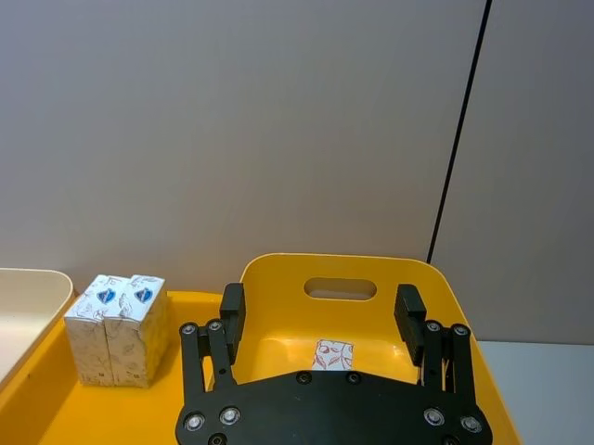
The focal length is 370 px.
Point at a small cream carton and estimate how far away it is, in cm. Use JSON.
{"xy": [136, 322], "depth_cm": 32.5}
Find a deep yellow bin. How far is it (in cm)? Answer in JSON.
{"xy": [46, 408], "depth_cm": 33.5}
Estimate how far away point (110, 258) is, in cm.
40.9
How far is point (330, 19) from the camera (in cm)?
27.8
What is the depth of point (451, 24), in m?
0.275
